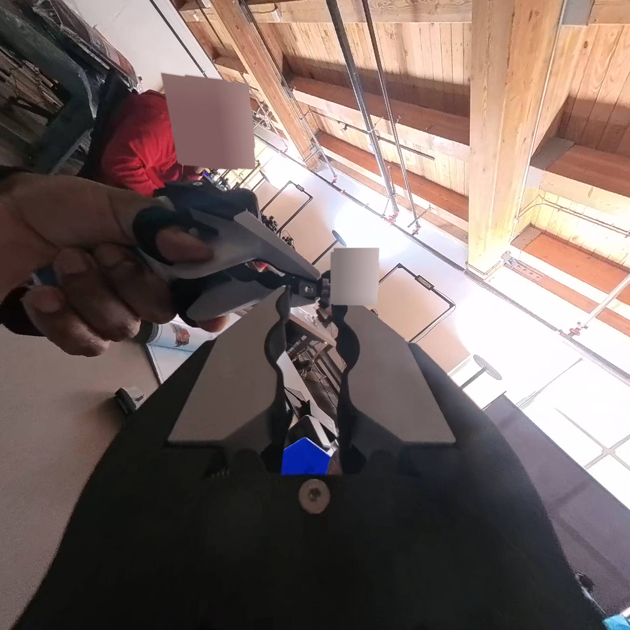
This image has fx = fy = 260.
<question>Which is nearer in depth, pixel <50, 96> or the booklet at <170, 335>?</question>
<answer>the booklet at <170, 335></answer>
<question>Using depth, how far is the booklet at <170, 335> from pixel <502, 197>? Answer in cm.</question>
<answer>310.4 cm</answer>
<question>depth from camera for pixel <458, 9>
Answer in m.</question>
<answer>1.896 m</answer>
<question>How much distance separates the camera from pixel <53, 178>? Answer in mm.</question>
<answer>151 mm</answer>
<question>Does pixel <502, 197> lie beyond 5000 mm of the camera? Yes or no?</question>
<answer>no</answer>
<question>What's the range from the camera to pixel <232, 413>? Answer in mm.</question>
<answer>70 mm</answer>
